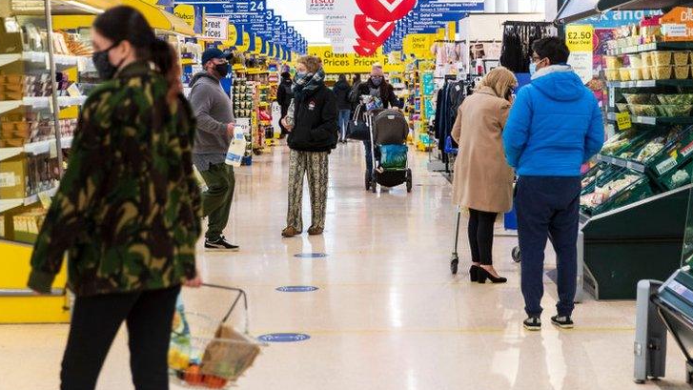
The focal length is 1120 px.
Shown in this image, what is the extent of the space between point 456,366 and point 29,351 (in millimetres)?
2207

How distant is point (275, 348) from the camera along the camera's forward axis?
19.4ft

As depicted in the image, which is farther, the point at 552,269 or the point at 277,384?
the point at 552,269

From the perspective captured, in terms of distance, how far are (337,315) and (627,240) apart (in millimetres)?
1853

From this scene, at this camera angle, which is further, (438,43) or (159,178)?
(438,43)

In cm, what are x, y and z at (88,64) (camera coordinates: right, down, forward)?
(-196, -99, 848)

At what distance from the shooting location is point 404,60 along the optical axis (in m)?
32.9

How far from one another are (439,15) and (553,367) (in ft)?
81.5

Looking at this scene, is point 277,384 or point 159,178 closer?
point 159,178

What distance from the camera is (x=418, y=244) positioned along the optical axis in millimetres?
9767

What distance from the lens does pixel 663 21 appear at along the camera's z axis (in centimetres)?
715

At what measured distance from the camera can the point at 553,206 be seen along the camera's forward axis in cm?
597

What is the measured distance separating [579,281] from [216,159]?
3291mm

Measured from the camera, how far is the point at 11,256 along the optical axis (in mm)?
6369

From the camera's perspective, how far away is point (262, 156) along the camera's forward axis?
73.5 feet

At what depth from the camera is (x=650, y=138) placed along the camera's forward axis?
737 centimetres

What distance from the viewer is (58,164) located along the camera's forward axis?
668cm

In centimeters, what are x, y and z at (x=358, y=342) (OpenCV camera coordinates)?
(7, 80, 604)

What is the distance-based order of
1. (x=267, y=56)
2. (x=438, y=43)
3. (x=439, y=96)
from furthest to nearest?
(x=267, y=56)
(x=438, y=43)
(x=439, y=96)

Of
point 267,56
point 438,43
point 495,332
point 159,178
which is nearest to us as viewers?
point 159,178

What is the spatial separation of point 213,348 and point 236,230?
751 centimetres

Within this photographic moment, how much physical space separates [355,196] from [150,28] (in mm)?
10791

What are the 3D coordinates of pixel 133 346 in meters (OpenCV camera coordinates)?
(-0.63, 0.45, 3.33)
